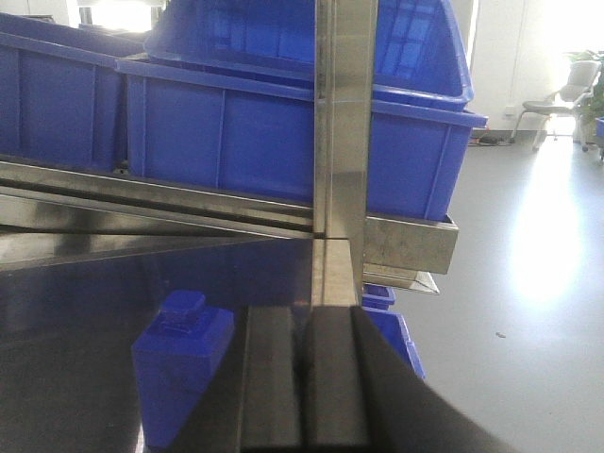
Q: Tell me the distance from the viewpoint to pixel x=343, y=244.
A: ~54.7 cm
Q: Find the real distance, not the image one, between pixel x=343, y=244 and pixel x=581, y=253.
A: ~237.5 cm
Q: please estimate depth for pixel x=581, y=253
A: ~245.4 cm
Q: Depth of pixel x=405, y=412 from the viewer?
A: ~7.4 cm
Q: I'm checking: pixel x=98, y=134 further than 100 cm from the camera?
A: no
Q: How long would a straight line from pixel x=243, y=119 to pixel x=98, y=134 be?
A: ~23.0 cm
